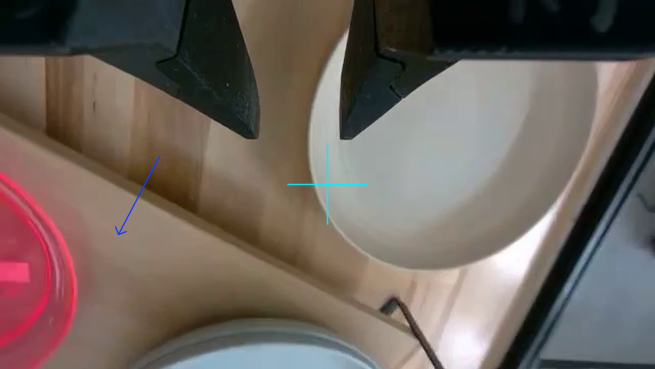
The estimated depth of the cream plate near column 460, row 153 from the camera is 0.257 meters.
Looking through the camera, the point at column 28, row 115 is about 0.187 meters away.
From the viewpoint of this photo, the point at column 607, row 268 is 1.596 meters away.
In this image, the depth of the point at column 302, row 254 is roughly 0.257 meters.
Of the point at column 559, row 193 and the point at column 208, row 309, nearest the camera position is the point at column 208, row 309.
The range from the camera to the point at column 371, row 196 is 0.246 meters.
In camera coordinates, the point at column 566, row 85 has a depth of 0.241 meters.
